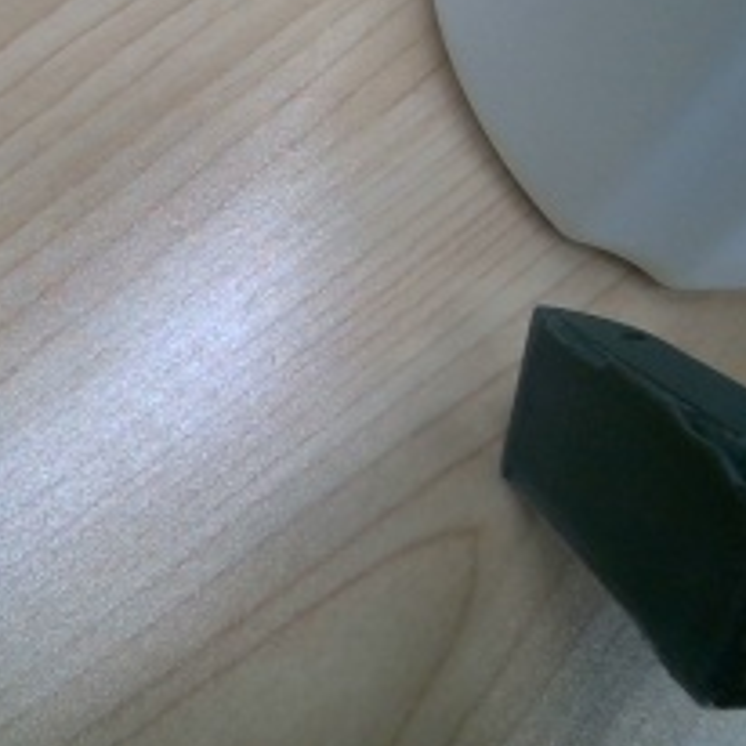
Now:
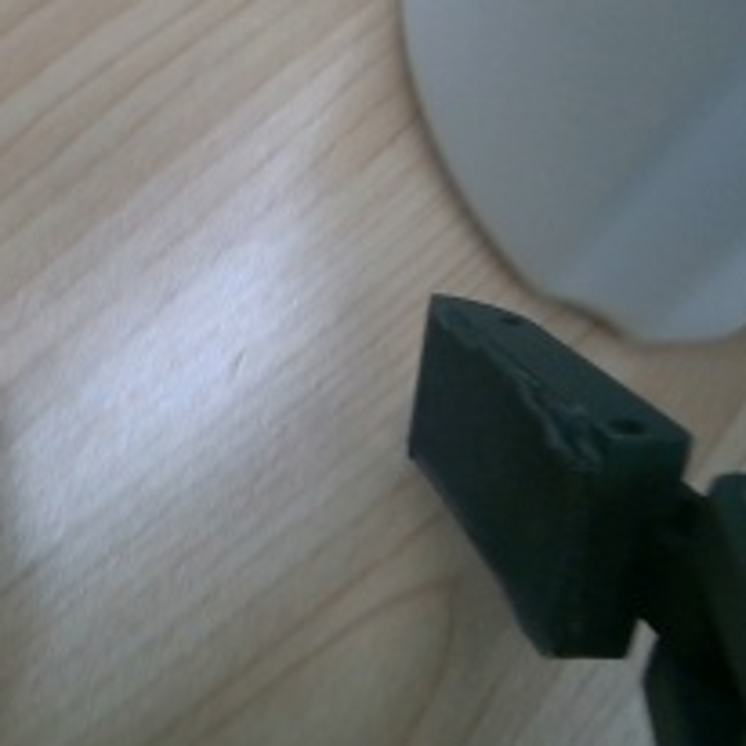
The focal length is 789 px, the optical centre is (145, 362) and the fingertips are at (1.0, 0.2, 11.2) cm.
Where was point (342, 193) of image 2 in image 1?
[364, 135]
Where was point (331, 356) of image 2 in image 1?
[344, 300]
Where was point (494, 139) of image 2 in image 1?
[525, 80]
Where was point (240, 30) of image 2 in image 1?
out of view
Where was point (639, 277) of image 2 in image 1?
[672, 226]
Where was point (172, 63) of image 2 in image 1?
[191, 4]
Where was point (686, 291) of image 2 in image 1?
[719, 241]
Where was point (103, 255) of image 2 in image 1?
[104, 199]
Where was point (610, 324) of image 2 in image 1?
[645, 271]
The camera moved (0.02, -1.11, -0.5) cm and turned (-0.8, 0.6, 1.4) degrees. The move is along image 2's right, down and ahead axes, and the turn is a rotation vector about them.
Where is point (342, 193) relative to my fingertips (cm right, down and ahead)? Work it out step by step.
Same point in image 1: (364, 135)
Lens distortion: small
Without the rotation = (364, 135) rotated by (0.8, -0.6, -1.4) degrees = (350, 118)
Disparity in y = 118 - 193 = -75 px
Pixels from centre = 118 - 362 = -244 px
Depth = (focal length * move down - pixels from centre * move ahead) / disparity = (789 * (-1.11) - (-244) * (-0.5)) / (-75) = (-875.79 - 122) / (-75) = -997.79 / (-75) = 13.3 cm
Right of the camera = (x - centre x) * depth / focal length = (342 - 145) * 13.3 / 789 = 3.3 cm
Down from the camera = (y - centre y) * depth / focal length = (193 - 362) * 13.3 / 789 = -2.8 cm
From the fingertips = (right, down, depth) - fingertips = (3.3, -2.8, 13.3) - (1.0, 0.2, 11.2) = (2.3, -3.0, 2.1) cm
Would closing now pinch that exact spot? no
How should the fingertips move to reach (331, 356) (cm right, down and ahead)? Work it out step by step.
Same point in image 1: (344, 300)
Lens distortion: small
Without the rotation = (344, 300) rotated by (0.8, -0.6, -1.4) degrees = (334, 284)
Disparity in y = 284 - 356 = -72 px
Pixels from centre = 284 - 362 = -78 px
Depth = (focal length * move down - pixels from centre * move ahead) / disparity = (789 * (-1.11) - (-78) * (-0.5)) / (-72) = (-875.79 - 39) / (-72) = -914.79 / (-72) = 12.7 cm
Right of the camera = (x - centre x) * depth / focal length = (331 - 145) * 12.7 / 789 = 3.0 cm
Down from the camera = (y - centre y) * depth / focal length = (356 - 362) * 12.7 / 789 = -0.1 cm
From the fingertips = (right, down, depth) - fingertips = (3.0, -0.1, 12.7) - (1.0, 0.2, 11.2) = (2.0, -0.3, 1.5) cm
Would closing now pinch that exact spot? no
